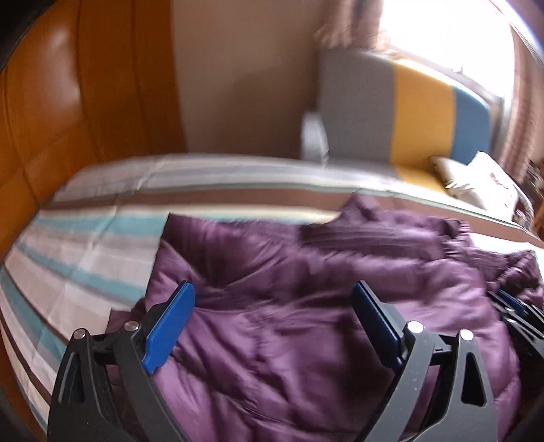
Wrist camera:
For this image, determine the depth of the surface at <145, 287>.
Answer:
16.7 cm
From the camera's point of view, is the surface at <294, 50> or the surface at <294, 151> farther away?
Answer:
The surface at <294, 151>
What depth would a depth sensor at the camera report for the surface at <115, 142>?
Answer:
77.8 cm
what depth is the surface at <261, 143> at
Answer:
132.0 cm
